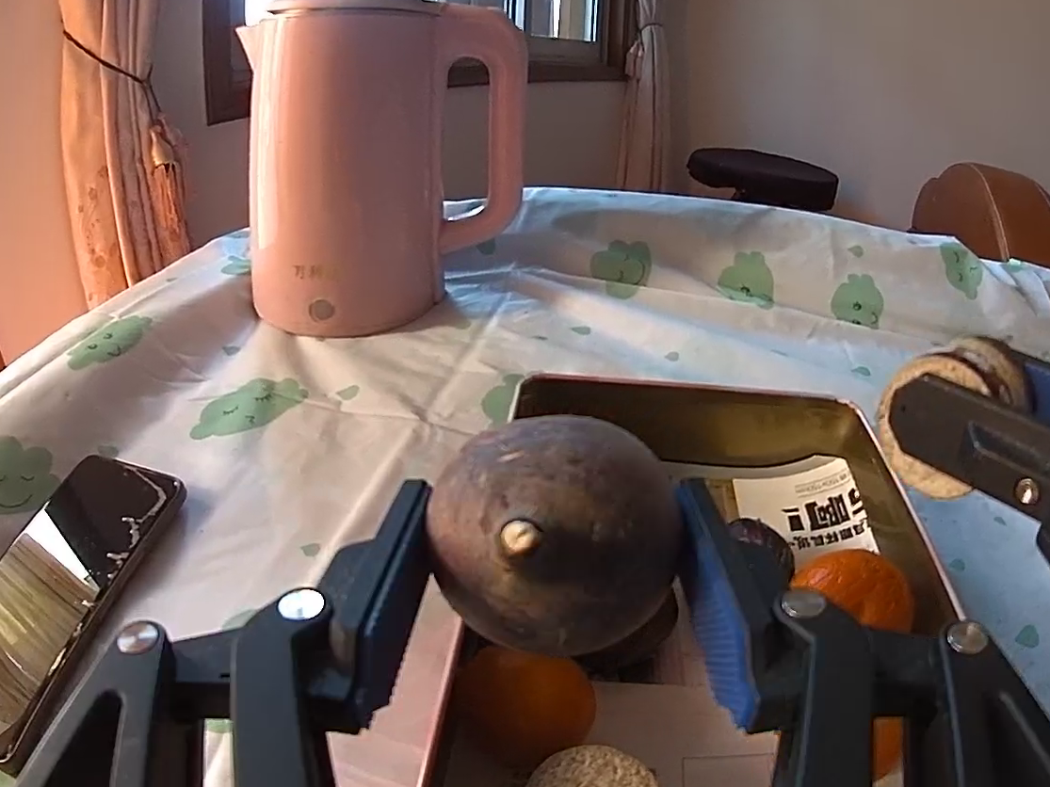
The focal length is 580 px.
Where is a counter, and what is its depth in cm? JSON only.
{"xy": [381, 382], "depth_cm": 30.9}
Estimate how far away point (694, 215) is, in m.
0.441
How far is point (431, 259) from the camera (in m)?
0.384
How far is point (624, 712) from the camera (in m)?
0.152
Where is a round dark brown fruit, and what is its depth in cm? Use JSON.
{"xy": [556, 552], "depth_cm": 8.7}
